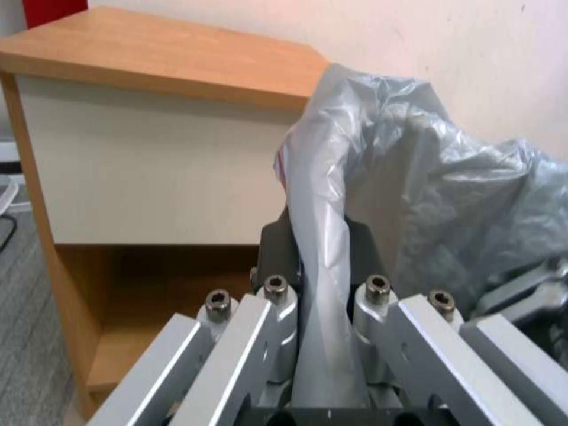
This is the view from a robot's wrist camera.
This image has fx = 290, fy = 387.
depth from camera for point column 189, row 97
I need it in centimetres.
29.4 cm
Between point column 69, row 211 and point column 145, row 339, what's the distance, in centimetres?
25.1 cm
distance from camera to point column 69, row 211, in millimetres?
317 mm
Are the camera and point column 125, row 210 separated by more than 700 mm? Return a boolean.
false
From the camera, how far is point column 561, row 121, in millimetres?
909 mm
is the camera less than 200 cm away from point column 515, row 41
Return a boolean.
true
